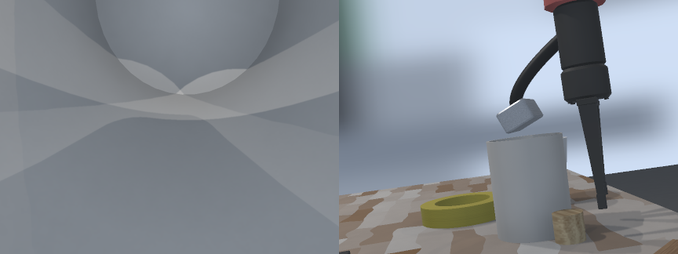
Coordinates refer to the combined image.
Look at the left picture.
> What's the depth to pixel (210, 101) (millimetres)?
Maybe 99 mm.
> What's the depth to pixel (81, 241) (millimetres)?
Maybe 34 mm.
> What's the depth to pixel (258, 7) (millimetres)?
Maybe 96 mm.
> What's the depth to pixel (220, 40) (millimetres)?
Maybe 103 mm.
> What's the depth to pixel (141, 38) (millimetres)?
Maybe 104 mm.
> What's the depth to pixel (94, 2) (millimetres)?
Maybe 98 mm.
